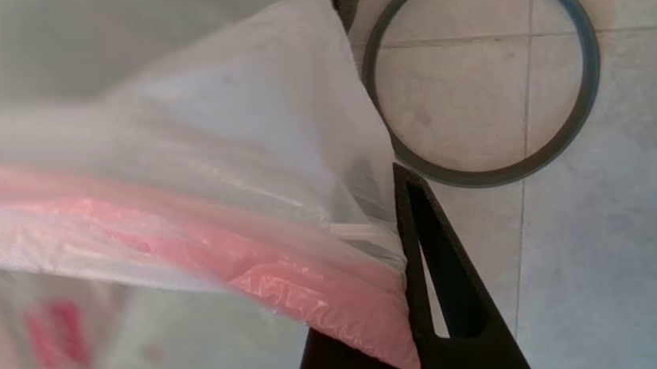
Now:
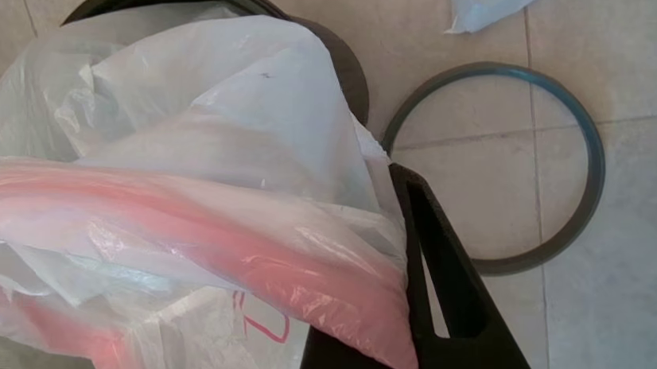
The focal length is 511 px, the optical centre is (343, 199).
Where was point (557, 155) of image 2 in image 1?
[551, 64]
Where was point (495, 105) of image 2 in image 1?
[491, 4]
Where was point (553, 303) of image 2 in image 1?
[530, 220]
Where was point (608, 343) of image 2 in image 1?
[580, 264]
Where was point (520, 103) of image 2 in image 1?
[518, 4]
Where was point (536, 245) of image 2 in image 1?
[519, 159]
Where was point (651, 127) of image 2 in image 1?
[652, 39]
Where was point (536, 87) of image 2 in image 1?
out of view
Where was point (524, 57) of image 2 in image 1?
out of view
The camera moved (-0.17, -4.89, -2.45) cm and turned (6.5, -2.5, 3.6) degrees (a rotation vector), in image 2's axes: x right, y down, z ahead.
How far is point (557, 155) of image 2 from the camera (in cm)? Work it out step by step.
Match in image 1: (551, 64)
Lens distortion: small
Corrected for the turn = (551, 64) rotated by (-6.5, 2.5, -3.6) degrees = (565, 109)
Shift in y = 109 - 155 = -46 px
Pixels from centre = 109 - 199 = -90 px
Depth = (focal length · move down - pixels from centre · move ahead) / shift = (511 · (-4.89) - (-90) · (-2.45)) / (-46) = (-2498.79 - 220.5) / (-46) = -2719.29 / (-46) = 59.1 cm
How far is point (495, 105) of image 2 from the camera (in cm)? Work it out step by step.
Match in image 1: (491, 4)
Lens distortion: small
Corrected for the turn = (491, 4) rotated by (-6.5, 2.5, -3.6) degrees = (499, 57)
Shift in y = 57 - 105 = -48 px
Pixels from centre = 57 - 199 = -142 px
Depth = (focal length · move down - pixels from centre · move ahead) / shift = (511 · (-4.89) - (-142) · (-2.45)) / (-48) = (-2498.79 - 347.9) / (-48) = -2846.69 / (-48) = 59.3 cm
